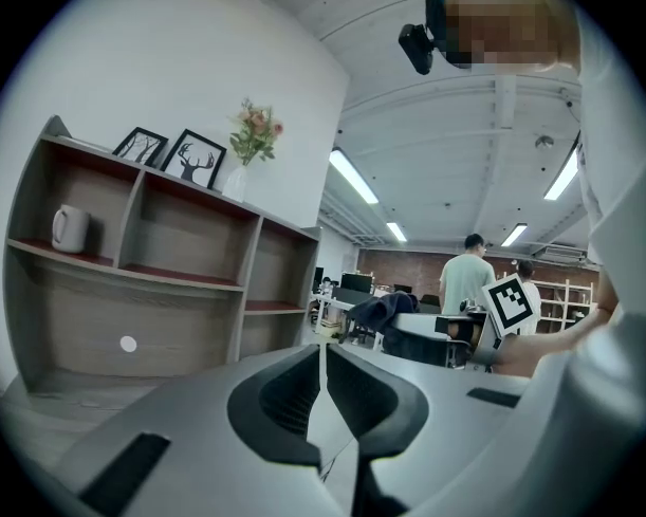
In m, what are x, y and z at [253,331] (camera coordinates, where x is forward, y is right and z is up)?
(0.560, -0.273, -0.283)

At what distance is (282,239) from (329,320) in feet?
9.336

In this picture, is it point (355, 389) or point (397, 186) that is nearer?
point (355, 389)

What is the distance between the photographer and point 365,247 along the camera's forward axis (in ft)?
17.775

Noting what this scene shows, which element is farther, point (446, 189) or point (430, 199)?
point (430, 199)

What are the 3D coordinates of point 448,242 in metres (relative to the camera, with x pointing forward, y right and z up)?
(4.104, 3.839, 0.508)

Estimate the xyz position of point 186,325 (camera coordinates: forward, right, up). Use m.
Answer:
(0.383, -0.423, -0.203)

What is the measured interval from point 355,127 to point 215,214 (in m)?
2.034

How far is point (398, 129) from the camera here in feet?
4.913

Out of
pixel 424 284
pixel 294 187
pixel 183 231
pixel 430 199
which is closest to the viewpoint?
pixel 183 231

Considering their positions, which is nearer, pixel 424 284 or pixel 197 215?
pixel 197 215

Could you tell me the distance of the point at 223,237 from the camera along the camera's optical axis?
47.0cm

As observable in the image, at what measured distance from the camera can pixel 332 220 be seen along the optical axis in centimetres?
462.3

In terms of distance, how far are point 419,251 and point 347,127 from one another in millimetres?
4343

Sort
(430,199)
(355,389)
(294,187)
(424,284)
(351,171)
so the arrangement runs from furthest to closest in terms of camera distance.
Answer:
(424,284) > (430,199) > (351,171) > (294,187) > (355,389)

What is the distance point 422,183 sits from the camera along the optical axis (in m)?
2.331

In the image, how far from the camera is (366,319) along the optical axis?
22.8cm

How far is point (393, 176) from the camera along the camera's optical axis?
2.360m

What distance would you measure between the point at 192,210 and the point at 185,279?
0.713 feet

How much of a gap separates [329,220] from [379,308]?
449.0 centimetres

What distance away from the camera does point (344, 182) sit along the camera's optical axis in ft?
9.296

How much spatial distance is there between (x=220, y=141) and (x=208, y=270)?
0.435 m

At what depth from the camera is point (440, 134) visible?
134.5 cm
